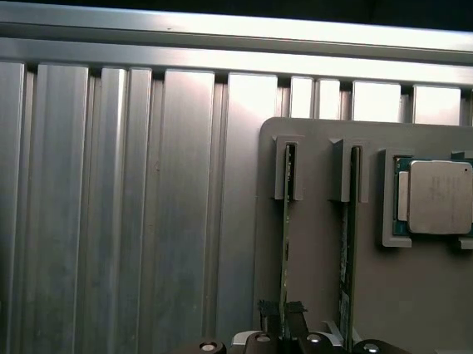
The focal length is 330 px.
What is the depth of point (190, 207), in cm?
20.4
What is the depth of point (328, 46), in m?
0.211
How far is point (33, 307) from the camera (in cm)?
19.9
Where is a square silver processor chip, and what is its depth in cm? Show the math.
Pixel: (440, 194)
Edge pixels: (439, 234), (441, 162)
Apparent size = √((441 - 439)² + (234 - 162)²) = 72 px
Physical size ≈ 4.3 cm
Distance = focal length · physical size / apparent size = 330 · 4.3 / 72 = 19.7 cm
